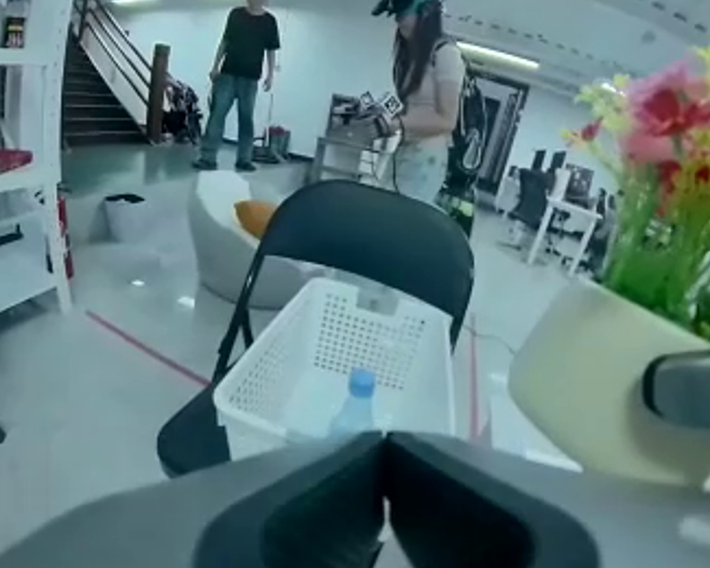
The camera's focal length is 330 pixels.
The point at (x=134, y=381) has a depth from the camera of 1034 mm.
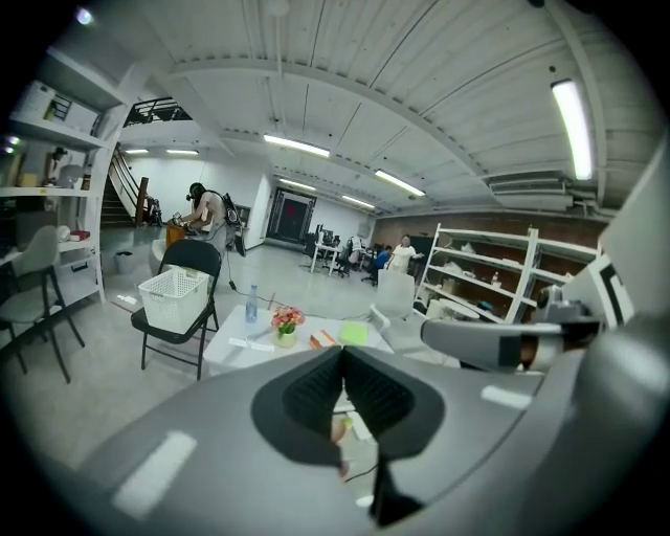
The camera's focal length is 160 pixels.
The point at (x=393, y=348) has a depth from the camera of 1022 mm.
